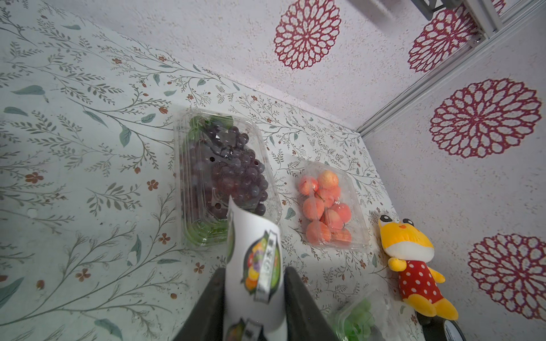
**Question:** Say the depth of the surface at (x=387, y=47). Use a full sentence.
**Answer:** The surface at (x=387, y=47) has a depth from the camera of 540 millimeters.

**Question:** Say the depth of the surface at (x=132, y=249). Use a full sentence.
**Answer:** The surface at (x=132, y=249) has a depth from the camera of 241 millimeters.

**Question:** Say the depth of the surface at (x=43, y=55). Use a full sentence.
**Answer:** The surface at (x=43, y=55) has a depth from the camera of 299 millimeters.

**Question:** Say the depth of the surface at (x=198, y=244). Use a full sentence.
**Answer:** The surface at (x=198, y=244) has a depth from the camera of 236 millimeters.

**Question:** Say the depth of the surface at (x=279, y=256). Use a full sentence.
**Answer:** The surface at (x=279, y=256) has a depth from the camera of 75 millimeters.

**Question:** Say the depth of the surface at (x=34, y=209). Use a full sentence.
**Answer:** The surface at (x=34, y=209) has a depth from the camera of 215 millimeters.

